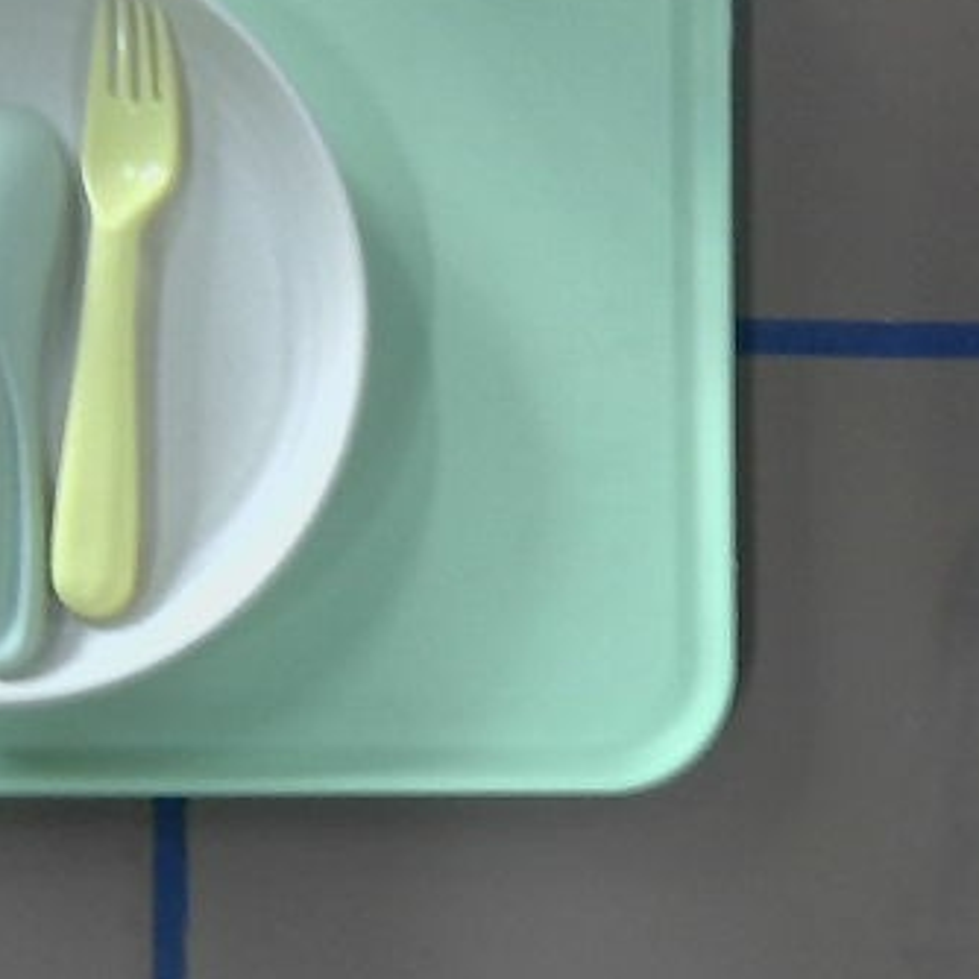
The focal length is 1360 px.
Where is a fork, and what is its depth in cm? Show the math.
Pixel: (130, 106)
Edge pixels: (84, 616), (146, 4)
Span in pixels = √((146 - 84)² + (616 - 4)²) = 615 px
Physical span ≈ 16.2 cm
Depth = focal length · physical span / span in pixels = 1360 · 16.2 / 615 = 35.8 cm
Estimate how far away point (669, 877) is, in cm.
38.0
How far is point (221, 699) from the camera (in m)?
0.38
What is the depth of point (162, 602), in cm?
37.0
